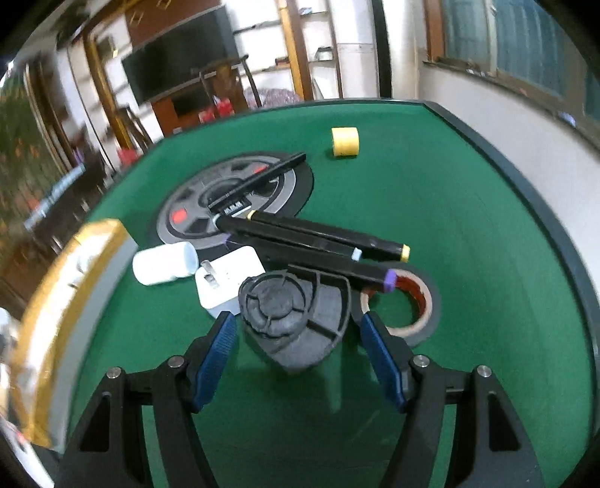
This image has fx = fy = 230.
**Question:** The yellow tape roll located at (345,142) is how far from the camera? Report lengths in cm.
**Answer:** 26.7 cm

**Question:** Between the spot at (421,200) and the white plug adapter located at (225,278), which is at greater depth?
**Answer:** the spot at (421,200)

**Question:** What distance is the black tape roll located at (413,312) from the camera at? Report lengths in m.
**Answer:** 0.140 m

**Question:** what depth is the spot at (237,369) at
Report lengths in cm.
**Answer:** 13.5 cm

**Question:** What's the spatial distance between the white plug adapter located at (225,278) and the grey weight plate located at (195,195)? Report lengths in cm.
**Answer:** 19.0 cm

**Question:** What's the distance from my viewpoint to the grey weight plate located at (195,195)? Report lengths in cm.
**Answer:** 28.9 cm

